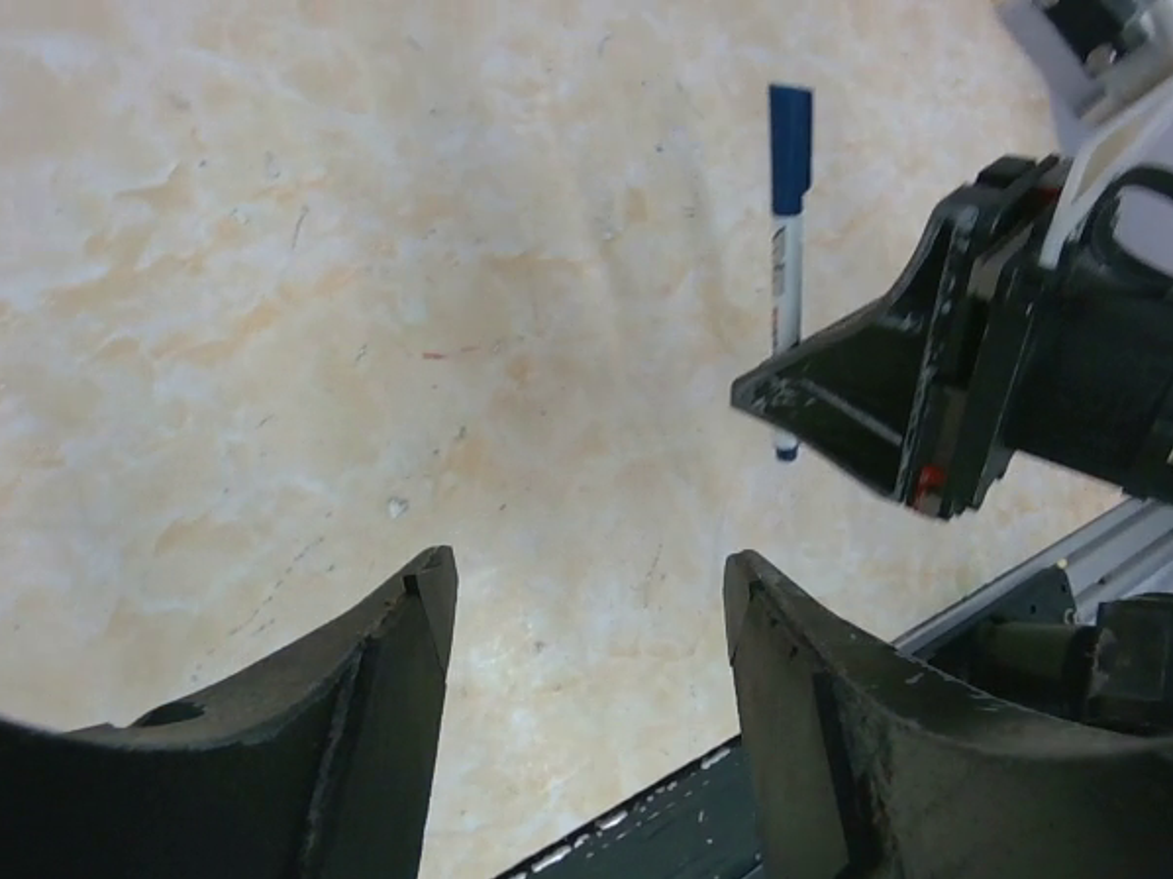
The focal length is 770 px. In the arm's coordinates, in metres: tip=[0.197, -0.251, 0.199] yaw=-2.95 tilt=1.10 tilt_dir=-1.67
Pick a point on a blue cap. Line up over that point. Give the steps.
Blue cap: at (789, 103)
Going straight down, the gripper lands at: (374, 582)
Offset right in the image ≈ 0.087 m
Offset up in the image ≈ 0.147 m
Image right, in the arm's axes = (cos(yaw), sin(yaw)) = (cos(-2.95), sin(-2.95)) = (-0.982, -0.190)
Image up, in the arm's axes = (-sin(yaw), cos(yaw)) = (0.190, -0.982)
Move = offset right * image right + offset up * image up = 0.087 * (-0.982, -0.190) + 0.147 * (0.190, -0.982) = (-0.058, -0.161) m
Goal = tip + move = (0.197, -0.251) + (-0.058, -0.161) = (0.139, -0.412) m
Length of the move = sqrt((-0.058)^2 + (-0.161)^2) = 0.171 m
Already lined up (within 0.02 m)? 0.171 >= 0.02, so no
